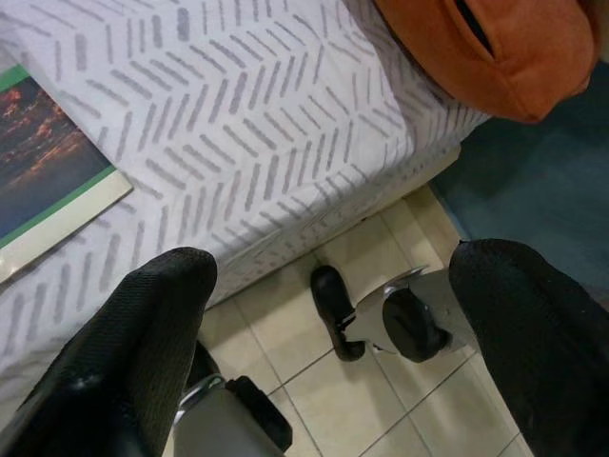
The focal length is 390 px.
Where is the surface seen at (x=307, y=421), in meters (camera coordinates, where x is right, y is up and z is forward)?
(0.003, -0.357, 0.709)

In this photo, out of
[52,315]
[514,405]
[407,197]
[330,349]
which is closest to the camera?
[514,405]

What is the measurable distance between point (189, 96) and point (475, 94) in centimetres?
23.1

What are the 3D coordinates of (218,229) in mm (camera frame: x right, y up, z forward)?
(-68, -1, 297)

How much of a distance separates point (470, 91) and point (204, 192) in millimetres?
232

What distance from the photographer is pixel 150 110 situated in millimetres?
289

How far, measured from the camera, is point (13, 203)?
0.245 meters

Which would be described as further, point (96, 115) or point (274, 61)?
point (274, 61)

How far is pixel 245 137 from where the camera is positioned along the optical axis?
310 mm

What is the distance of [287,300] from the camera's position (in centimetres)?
74.4

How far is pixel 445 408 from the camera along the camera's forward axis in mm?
798

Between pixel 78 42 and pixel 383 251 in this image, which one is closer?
pixel 78 42

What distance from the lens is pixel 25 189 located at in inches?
9.78

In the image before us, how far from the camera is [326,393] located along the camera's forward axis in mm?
730

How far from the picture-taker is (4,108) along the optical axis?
0.251m

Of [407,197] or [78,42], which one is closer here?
[78,42]

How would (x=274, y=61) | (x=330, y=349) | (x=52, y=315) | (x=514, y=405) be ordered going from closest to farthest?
1. (x=514, y=405)
2. (x=52, y=315)
3. (x=274, y=61)
4. (x=330, y=349)

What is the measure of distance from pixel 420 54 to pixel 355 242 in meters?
0.516

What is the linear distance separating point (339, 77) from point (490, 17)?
0.422 ft

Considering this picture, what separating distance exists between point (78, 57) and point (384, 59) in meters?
0.263

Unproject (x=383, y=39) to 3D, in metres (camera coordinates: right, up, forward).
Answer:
(0.075, 0.187, 0.374)

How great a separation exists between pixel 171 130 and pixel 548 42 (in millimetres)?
291

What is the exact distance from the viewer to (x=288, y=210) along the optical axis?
321 millimetres
